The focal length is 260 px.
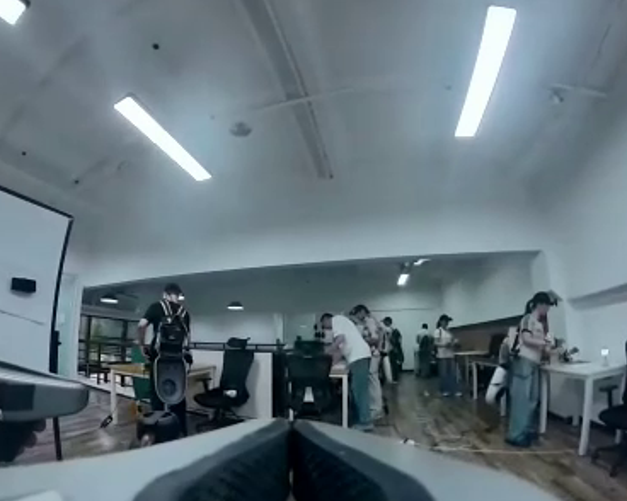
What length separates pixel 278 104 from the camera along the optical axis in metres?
2.02

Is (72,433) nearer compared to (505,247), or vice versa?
(72,433)

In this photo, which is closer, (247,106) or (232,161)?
(247,106)

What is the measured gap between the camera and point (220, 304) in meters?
5.66

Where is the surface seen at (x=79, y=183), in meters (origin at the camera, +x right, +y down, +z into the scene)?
(-3.902, -1.320, 3.396)

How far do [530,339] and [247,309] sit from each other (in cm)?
506.3

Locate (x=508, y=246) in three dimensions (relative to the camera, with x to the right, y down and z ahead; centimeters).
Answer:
(240.9, -13.2, 281.8)

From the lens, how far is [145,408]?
2.84m

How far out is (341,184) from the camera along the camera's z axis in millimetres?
3579

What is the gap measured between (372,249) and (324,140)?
57.06 inches

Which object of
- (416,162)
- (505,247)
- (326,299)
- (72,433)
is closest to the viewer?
(72,433)

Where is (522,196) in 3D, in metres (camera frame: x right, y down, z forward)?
(2.750, -0.803, 2.955)

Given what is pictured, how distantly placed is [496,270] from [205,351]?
5.16 meters

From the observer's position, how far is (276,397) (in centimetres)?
288.8

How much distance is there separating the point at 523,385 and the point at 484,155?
274.7cm

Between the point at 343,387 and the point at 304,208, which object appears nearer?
the point at 343,387

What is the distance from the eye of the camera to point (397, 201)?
3334mm

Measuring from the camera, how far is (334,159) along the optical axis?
3.41 m

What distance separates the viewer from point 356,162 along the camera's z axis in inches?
136.28

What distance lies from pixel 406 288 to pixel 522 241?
9.936 feet

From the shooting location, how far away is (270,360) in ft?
9.77

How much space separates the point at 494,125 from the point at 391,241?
1829 millimetres

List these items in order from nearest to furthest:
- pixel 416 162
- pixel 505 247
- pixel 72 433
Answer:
pixel 72 433 < pixel 505 247 < pixel 416 162
